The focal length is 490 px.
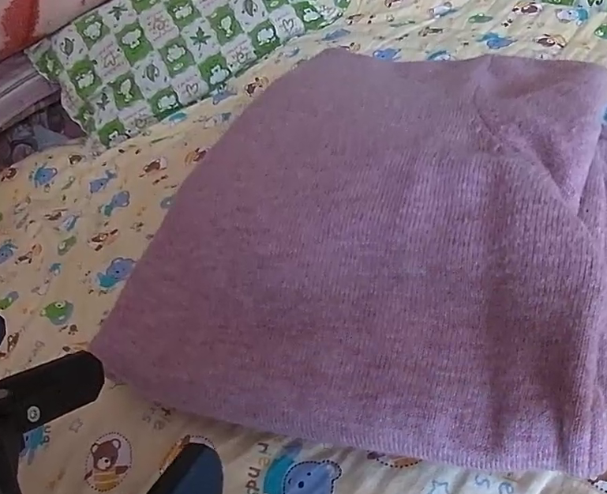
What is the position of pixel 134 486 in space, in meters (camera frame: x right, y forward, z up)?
(-0.086, 0.200, -0.106)

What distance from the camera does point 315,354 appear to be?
0.591ft

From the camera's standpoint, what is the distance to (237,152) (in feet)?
0.858

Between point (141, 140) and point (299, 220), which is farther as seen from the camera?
point (141, 140)

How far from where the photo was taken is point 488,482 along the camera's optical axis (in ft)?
0.519

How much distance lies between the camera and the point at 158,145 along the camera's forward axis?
507 mm

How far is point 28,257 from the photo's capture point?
1.384ft

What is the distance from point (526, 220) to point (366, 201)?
68mm

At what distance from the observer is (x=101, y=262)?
0.370 m

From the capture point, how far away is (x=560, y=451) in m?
0.124

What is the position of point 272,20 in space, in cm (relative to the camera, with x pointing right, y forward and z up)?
(-5.3, 57.6, 28.8)

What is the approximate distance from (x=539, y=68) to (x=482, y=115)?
9.1 centimetres

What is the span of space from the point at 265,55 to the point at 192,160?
0.208m

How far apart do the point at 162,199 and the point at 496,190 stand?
0.318 metres

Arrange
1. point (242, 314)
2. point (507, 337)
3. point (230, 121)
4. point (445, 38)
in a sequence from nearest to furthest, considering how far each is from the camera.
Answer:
point (507, 337) → point (242, 314) → point (445, 38) → point (230, 121)

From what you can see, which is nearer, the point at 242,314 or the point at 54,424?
the point at 242,314

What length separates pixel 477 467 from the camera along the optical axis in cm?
14.1

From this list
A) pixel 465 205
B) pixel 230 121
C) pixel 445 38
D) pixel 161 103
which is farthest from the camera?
pixel 161 103

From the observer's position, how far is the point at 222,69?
572mm

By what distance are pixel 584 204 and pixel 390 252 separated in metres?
0.087

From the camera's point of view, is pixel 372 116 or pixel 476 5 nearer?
pixel 372 116

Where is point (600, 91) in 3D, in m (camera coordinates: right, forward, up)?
(0.153, 0.217, 0.090)

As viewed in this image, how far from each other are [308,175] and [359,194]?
32mm
